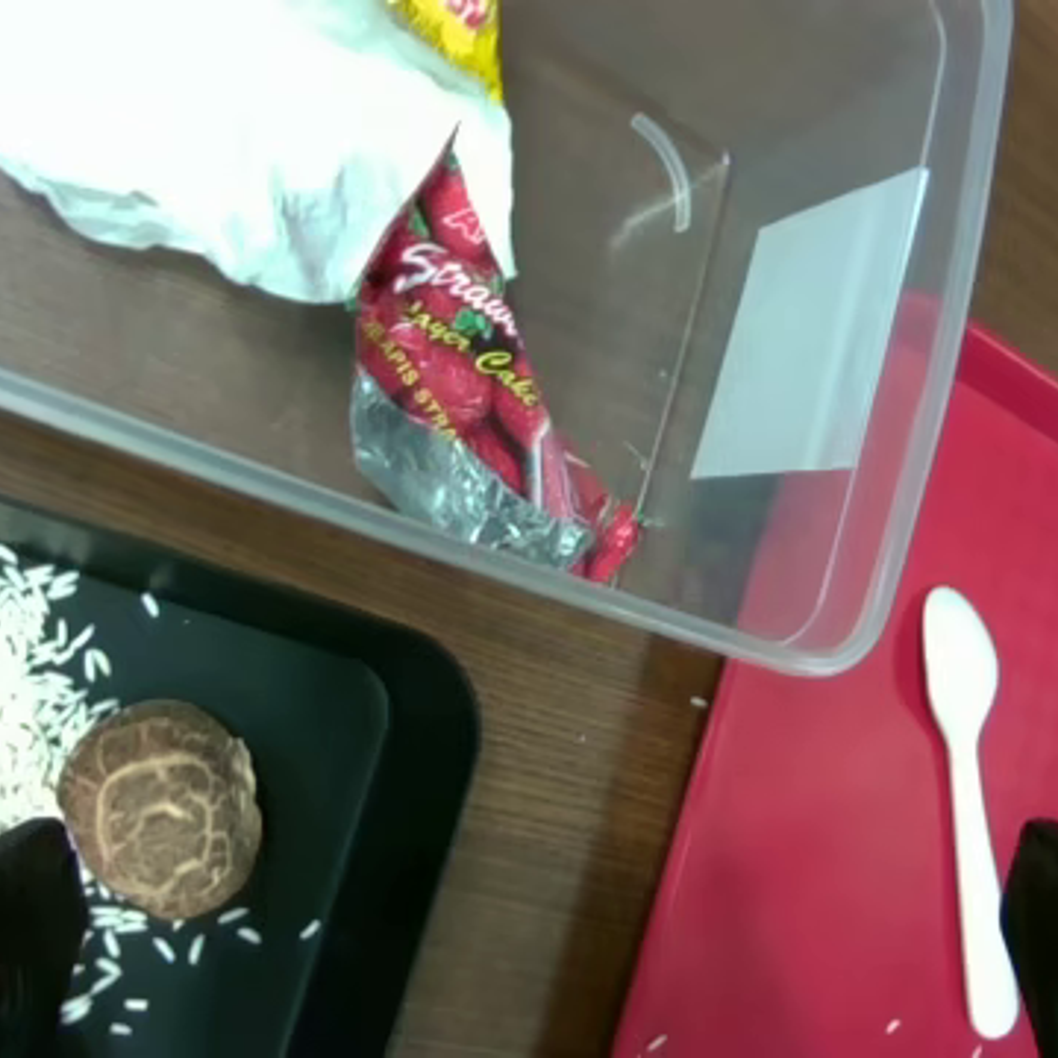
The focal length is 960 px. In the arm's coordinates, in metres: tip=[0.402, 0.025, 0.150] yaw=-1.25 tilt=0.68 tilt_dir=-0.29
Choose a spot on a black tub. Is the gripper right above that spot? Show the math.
Black tub: pixel (348, 739)
Going straight down, the gripper lands at: (279, 713)
Gap right in the picture ≈ 0.018 m
Gap up in the picture ≈ -0.007 m
Picture right, in the arm's axes = (cos(yaw), sin(yaw)) = (cos(-1.25), sin(-1.25)) = (0.315, -0.949)
Picture up, in the arm's axes = (-sin(yaw), cos(yaw)) = (0.949, 0.315)
Move = gap right × picture right + gap up × picture up = 0.018 × (0.315, -0.949) + (-0.007) × (0.949, 0.315) = (-0.001, -0.019) m
New position = tip + move = (0.402, 0.025) + (-0.001, -0.019) = (0.401, 0.006) m
Length of the move = √((-0.001)² + (-0.019)²) = 0.019 m
Lined up (within 0.02 m)? 0.019 < 0.02, so yes
